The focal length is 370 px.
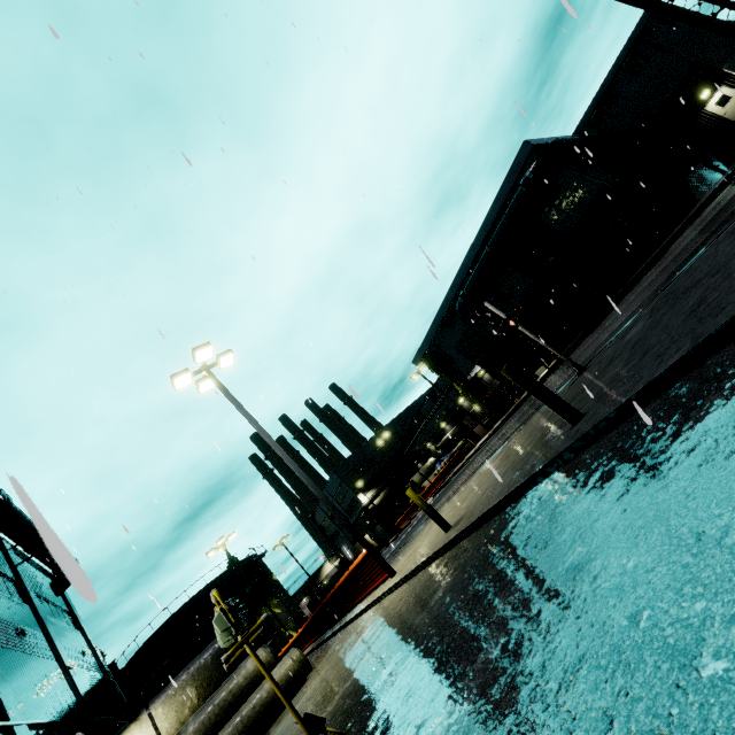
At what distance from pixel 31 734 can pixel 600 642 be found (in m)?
17.5

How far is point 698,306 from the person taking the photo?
4094 millimetres

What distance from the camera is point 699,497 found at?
191 cm

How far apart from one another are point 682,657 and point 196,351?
44.9 ft

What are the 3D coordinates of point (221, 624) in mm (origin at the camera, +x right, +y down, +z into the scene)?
(-1226, 2149, 3076)

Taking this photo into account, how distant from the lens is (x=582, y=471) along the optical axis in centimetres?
381

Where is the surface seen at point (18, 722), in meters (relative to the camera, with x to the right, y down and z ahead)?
(-9.63, 9.82, 10.16)

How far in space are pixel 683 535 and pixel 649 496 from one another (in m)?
0.59

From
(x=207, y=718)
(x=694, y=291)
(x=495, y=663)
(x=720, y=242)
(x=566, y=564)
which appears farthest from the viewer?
(x=207, y=718)

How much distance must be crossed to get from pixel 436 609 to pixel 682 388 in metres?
3.75

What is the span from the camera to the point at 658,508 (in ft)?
7.07

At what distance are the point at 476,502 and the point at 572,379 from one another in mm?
4104

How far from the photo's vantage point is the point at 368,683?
15.9 ft

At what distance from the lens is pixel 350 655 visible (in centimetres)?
788

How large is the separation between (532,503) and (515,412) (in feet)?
83.4

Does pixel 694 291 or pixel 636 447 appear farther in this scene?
pixel 694 291

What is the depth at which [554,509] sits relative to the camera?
370 centimetres

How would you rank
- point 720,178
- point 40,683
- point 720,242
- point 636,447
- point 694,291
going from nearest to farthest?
point 636,447, point 694,291, point 720,242, point 40,683, point 720,178

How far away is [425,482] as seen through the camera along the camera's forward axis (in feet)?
175

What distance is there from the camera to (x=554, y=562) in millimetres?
2807

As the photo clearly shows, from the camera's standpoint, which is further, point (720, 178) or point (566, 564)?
point (720, 178)

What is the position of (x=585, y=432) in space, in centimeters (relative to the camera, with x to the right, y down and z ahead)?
(251, 75, 424)
